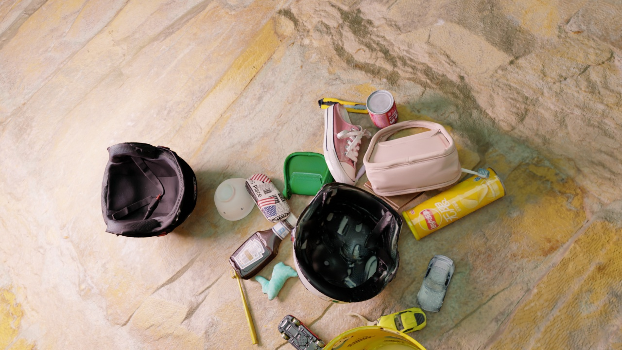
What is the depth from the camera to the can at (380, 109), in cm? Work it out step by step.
Edges: (375, 90), (388, 126)
Physical size across the line of sight ≈ 9.1 cm
Apparent size = √((388 − 375)² + (126 − 90)²) = 38 px
Focal length ≈ 450 px
Depth = focal length × physical size / apparent size = 450 × 9.1 / 38 = 107.8 cm
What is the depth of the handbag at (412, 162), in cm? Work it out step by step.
Edges: (362, 160), (459, 160)
Physical size across the line of sight ≈ 21.6 cm
Apparent size = 459 − 362 = 97 px
Depth = focal length × physical size / apparent size = 450 × 21.6 / 97 = 100.2 cm
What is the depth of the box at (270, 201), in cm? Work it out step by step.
Edges: (253, 174), (282, 219)
Physical size across the line of sight ≈ 13.3 cm
Apparent size = √((282 − 253)² + (219 − 174)²) = 54 px
Depth = focal length × physical size / apparent size = 450 × 13.3 / 54 = 110.8 cm
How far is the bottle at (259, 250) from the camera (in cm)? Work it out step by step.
Edges: (235, 272), (296, 217)
Physical size across the line of sight ≈ 20.0 cm
Apparent size = √((296 − 235)² + (272 − 217)²) = 82 px
Depth = focal length × physical size / apparent size = 450 × 20.0 / 82 = 109.8 cm
